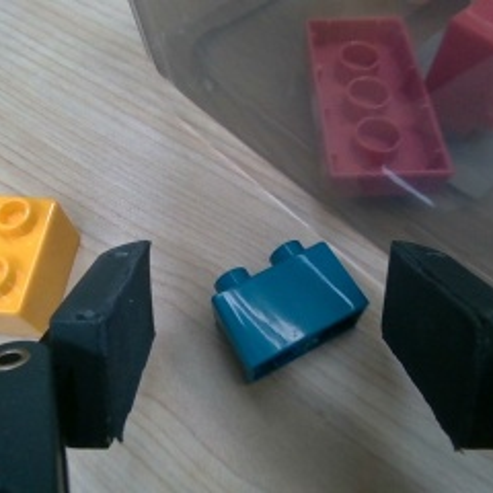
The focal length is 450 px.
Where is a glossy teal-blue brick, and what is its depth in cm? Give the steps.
Location: (284, 309)
Opposite edges: (226, 334), (343, 271)
Span in the image = sqrt((343 - 226)**2 + (334 - 271)**2) = 133 px
Real span ~ 2.9 cm
Depth = focal length * real span / span in the image = 450 * 2.9 / 133 = 9.8 cm
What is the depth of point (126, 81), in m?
0.160
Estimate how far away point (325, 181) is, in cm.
12.9
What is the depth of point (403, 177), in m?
0.117
